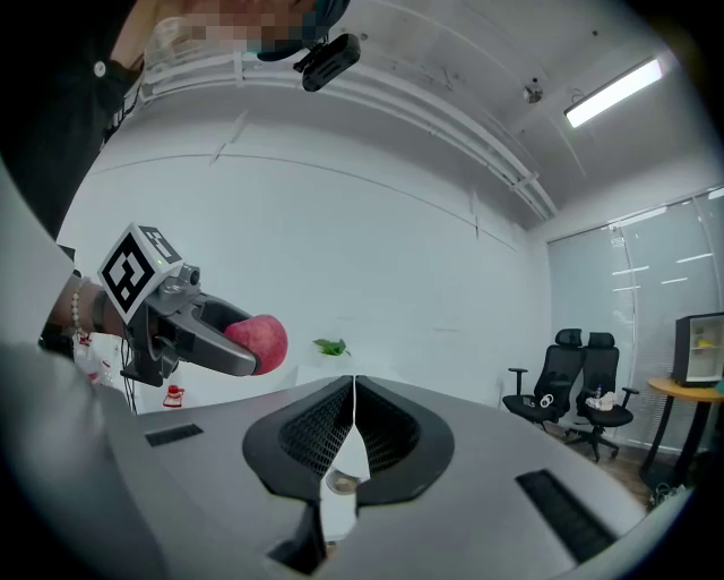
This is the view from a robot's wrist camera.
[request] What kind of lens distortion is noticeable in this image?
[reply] It has a wide-angle fisheye look, with curved lines and dark corners.
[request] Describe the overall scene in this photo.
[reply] A white-walled room is seen through a wide-angle camera, with a gripper's grey body and black jaw area in the foreground. On the left, another gripper with a black-and-white marker cube holds a red fruit that looks like an apple. Two black office chairs and a round table stand near a glass partition on the right.
[request] Need the closer of point (325, 203) and the apple at pixel (259, 341) to the camera.
[reply] the apple at pixel (259, 341)
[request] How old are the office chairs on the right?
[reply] The photo can't show how old the chairs are.
